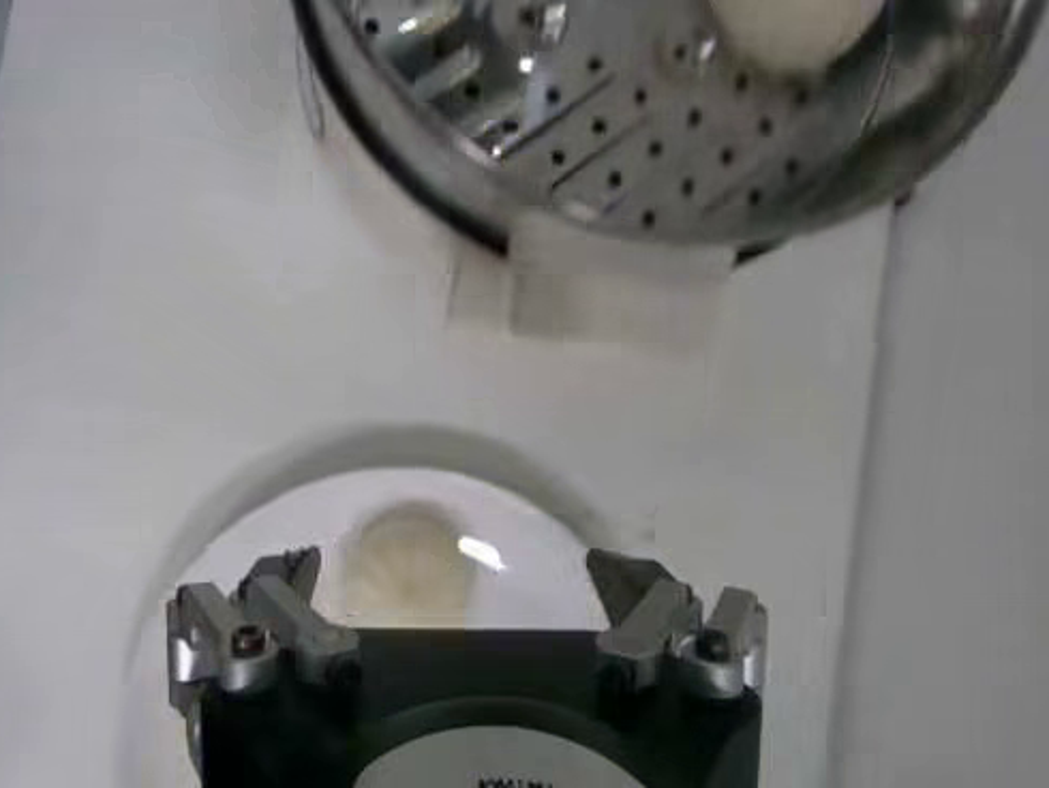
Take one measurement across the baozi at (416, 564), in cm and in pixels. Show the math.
Real size ≈ 8.1 cm
Edges: (343, 564), (474, 564)
Size in pixels = 474 − 343 = 131 px
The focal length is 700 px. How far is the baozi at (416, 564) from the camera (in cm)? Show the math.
Distance from the camera = focal length × real size ÷ size in pixels = 700 × 8.1 ÷ 131 = 43.3 cm
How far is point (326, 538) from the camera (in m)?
0.420
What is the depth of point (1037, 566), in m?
0.484
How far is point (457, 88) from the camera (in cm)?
30.1
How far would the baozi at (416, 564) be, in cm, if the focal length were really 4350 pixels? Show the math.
Distance from the camera = focal length × real size ÷ size in pixels = 4350 × 8.1 ÷ 131 = 269.0 cm
